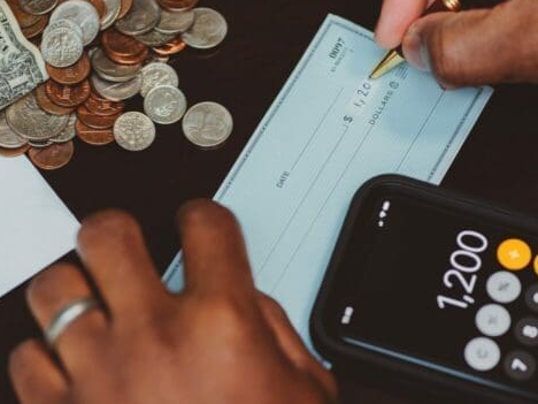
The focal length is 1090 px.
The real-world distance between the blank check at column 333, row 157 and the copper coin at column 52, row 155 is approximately 11.4 cm.
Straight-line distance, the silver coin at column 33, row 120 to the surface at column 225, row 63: 8.2 cm.
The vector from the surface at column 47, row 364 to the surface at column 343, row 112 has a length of 16.1 cm.
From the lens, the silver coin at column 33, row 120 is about 44.7 cm away.
